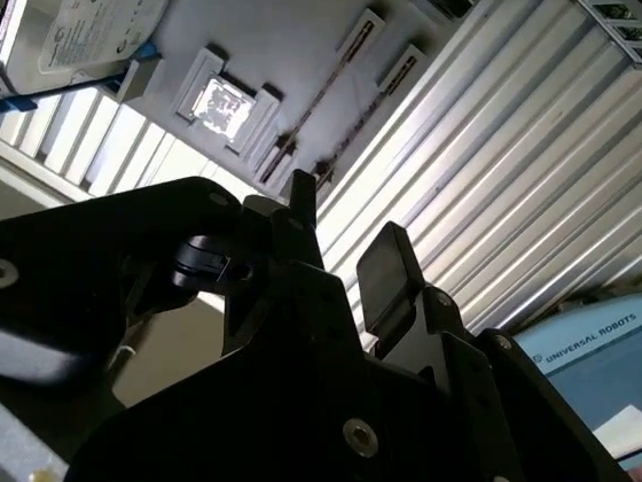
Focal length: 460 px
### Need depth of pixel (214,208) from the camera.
That's 10.4 centimetres.

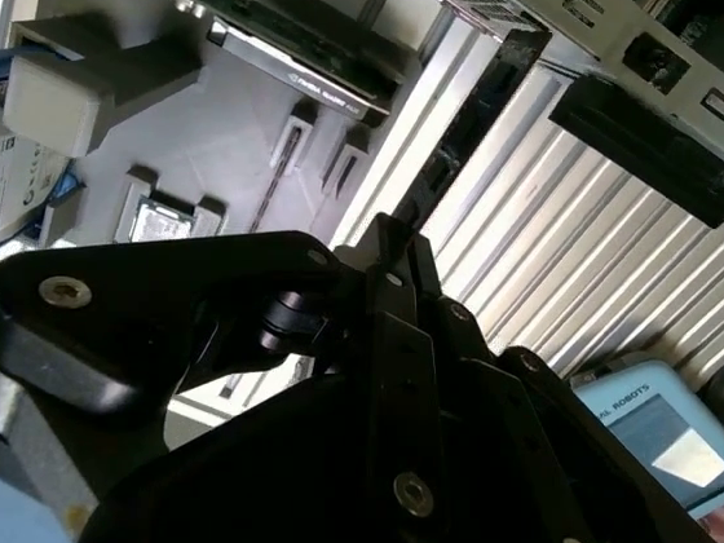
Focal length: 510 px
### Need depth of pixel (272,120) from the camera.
That's 31.3 centimetres.

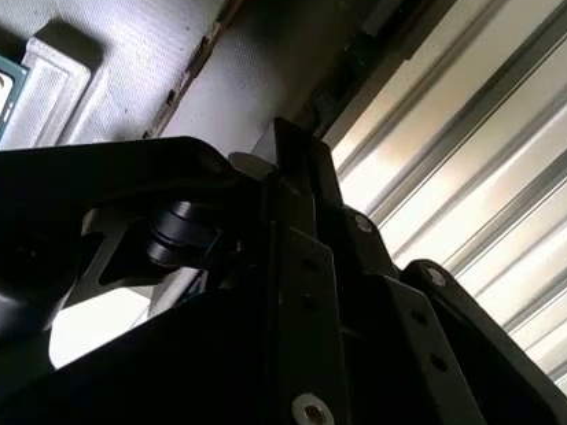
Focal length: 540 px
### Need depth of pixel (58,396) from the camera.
That's 6.2 centimetres.

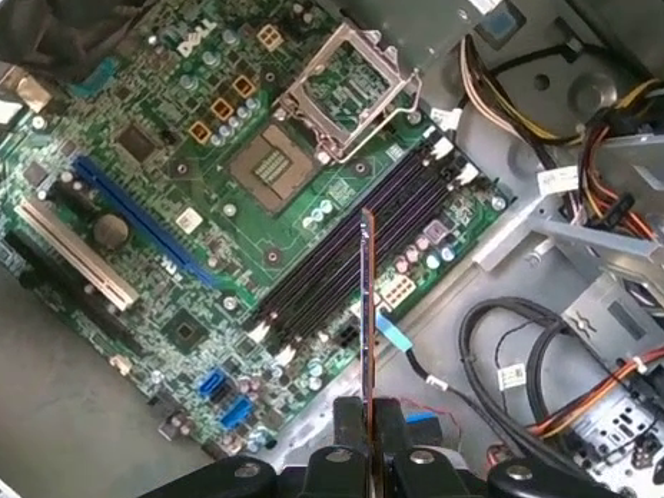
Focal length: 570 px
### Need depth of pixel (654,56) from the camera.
That's 30.7 centimetres.

